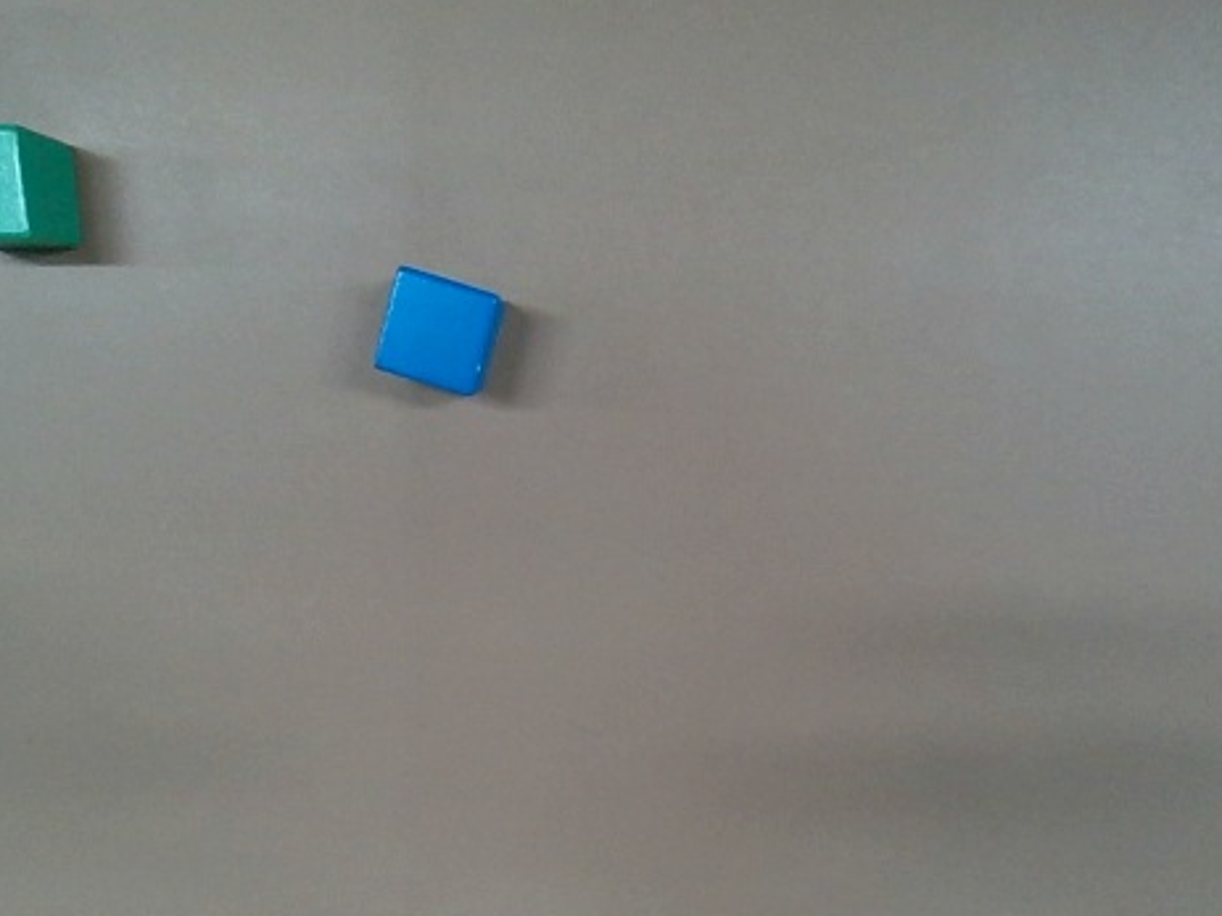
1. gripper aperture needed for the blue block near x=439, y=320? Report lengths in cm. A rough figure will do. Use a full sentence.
To fit around the blue block near x=439, y=320, the fingers should spread 5 cm.
